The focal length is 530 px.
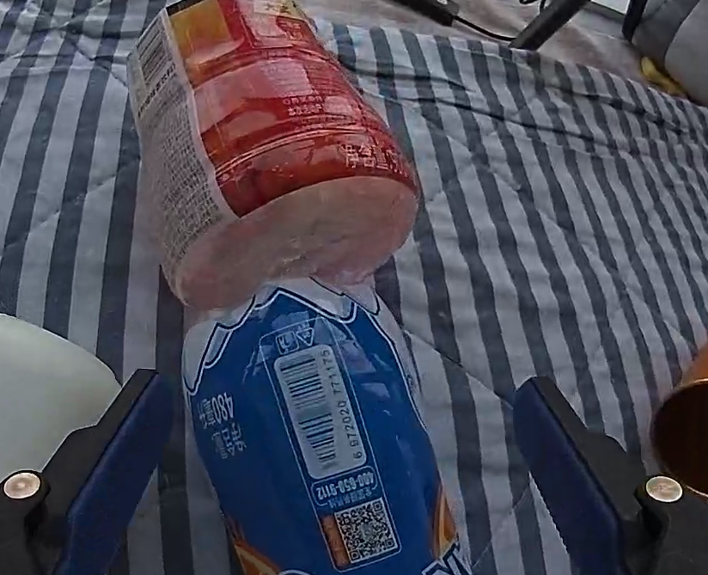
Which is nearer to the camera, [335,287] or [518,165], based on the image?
[335,287]

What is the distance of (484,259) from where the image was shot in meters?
0.24

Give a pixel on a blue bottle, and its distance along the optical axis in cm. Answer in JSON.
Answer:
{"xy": [333, 498], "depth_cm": 11.8}

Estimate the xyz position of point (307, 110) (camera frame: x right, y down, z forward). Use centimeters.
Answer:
(-1.3, -5.0, 14.4)

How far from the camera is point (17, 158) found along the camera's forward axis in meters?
0.20

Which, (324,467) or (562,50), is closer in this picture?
(324,467)

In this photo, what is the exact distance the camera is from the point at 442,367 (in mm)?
213

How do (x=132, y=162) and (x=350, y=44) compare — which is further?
(x=350, y=44)

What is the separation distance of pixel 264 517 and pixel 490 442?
11.3 cm

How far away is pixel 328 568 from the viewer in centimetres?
11.4

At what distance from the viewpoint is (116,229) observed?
0.20m

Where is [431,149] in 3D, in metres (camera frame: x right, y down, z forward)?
(0.041, -0.071, 0.266)

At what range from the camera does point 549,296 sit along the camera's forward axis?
24.4cm

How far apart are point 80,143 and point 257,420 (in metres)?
0.16

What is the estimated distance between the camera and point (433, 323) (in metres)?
0.22

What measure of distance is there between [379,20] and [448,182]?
145 millimetres

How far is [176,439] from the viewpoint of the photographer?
0.17 meters

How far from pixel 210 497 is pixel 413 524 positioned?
3.20 inches
